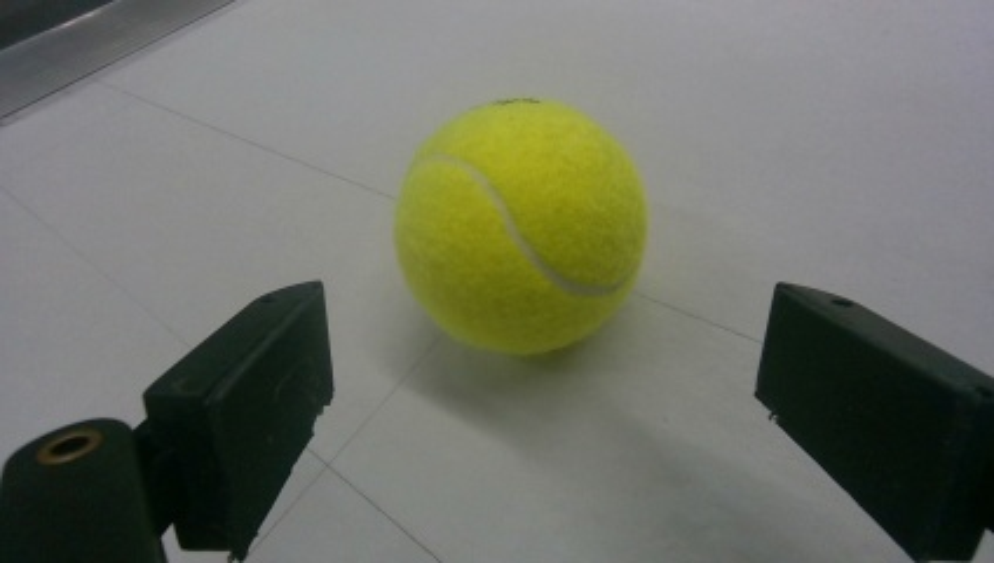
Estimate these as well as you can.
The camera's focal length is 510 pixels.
1. Teleop here, how wide is the fuzzy yellow-green tennis ball so I can set the jaws?
Options: 36 millimetres | 59 millimetres | 22 millimetres | 13 millimetres
59 millimetres
